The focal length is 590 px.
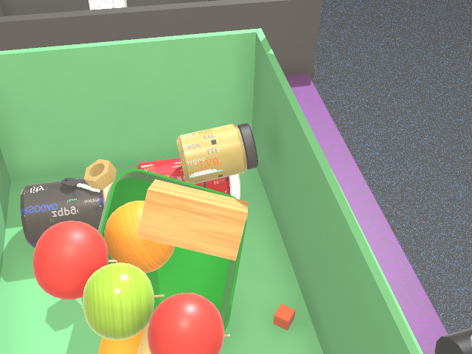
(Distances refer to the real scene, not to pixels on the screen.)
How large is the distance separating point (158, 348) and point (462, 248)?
1.36m

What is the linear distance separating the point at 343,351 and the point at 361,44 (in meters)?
2.12

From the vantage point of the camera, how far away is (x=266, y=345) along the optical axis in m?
0.71

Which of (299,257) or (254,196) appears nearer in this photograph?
(299,257)

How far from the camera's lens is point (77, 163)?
919 millimetres

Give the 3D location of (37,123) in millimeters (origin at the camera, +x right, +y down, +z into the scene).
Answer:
(-286, -77, 856)

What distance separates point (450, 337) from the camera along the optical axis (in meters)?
0.54

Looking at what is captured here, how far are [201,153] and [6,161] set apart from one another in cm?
32.8

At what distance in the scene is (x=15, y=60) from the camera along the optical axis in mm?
784

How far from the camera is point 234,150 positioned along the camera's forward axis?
2.506ft

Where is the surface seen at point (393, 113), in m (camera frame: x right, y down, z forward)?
(0.580, -0.232, 2.181)

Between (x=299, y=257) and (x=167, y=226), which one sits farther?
(x=299, y=257)

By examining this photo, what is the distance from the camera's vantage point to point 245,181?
3.024 feet

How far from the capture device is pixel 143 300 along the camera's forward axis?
55.6 cm

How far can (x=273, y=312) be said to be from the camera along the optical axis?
742mm

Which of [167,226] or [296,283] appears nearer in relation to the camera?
[167,226]

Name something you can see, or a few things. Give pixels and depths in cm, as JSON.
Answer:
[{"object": "jar", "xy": [217, 153], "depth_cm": 76.2}, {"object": "block", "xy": [193, 219], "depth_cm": 58.3}]

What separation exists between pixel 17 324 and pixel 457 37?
94.50 inches
